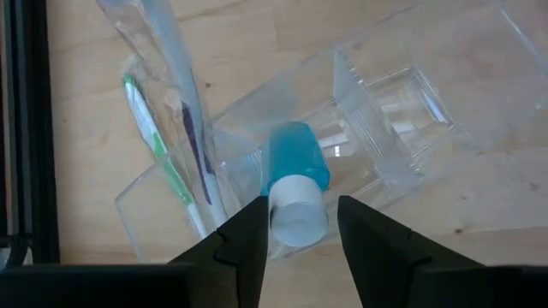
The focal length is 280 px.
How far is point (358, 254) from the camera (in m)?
0.086
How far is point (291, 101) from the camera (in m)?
0.199
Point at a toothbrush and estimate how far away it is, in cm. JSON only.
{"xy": [147, 127], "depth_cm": 22.9}
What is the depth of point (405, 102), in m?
0.179
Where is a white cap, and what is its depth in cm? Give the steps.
Position in the image: (300, 215)
Endpoints: (295, 174), (300, 246)
Size in pixels = √((300 - 295)² + (246 - 174)²) = 72 px
Physical size ≈ 2.7 cm
Depth = focal length × physical size / size in pixels = 280 × 2.7 / 72 = 10.5 cm
